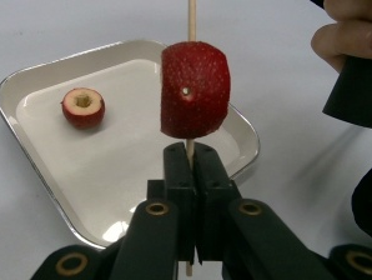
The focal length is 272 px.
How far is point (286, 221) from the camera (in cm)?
19.0
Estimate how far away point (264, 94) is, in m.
0.266
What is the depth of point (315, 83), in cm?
29.5
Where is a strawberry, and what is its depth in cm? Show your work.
Pixel: (194, 89)
Edges: (194, 138), (196, 41)
Span in pixels = √((196 − 194)² + (138 − 41)²) = 97 px
True span ≈ 3.0 cm
Distance = focal length × true span / span in pixels = 272 × 3.0 / 97 = 8.4 cm
